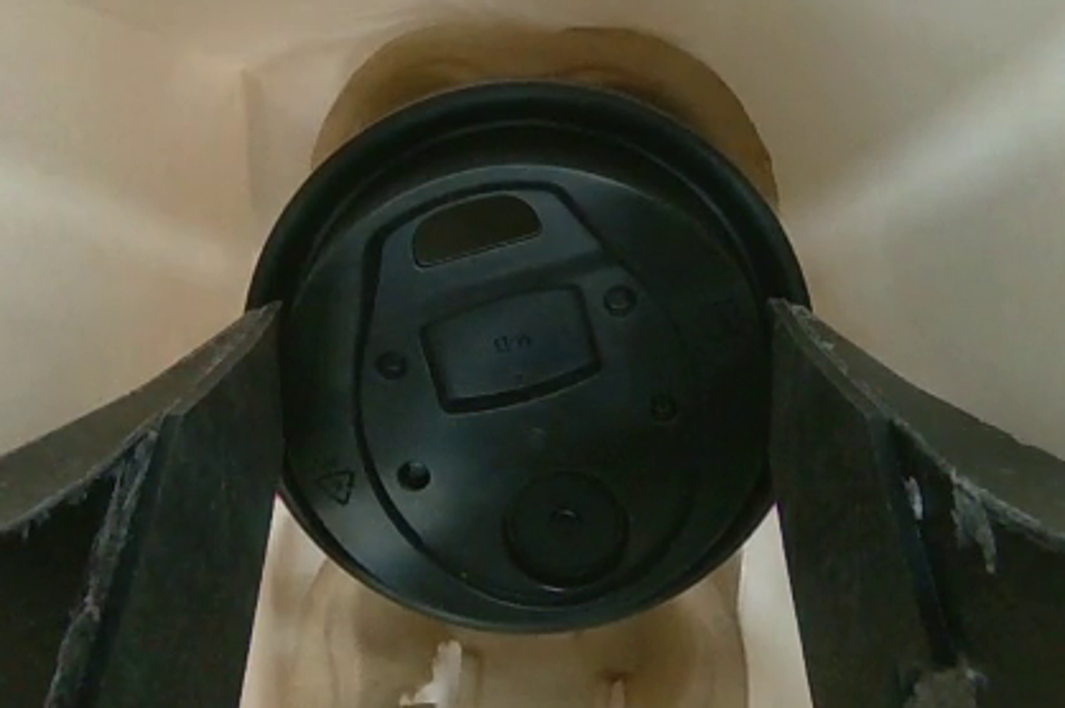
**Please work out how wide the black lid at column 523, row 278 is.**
69 millimeters

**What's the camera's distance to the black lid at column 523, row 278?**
142 millimeters

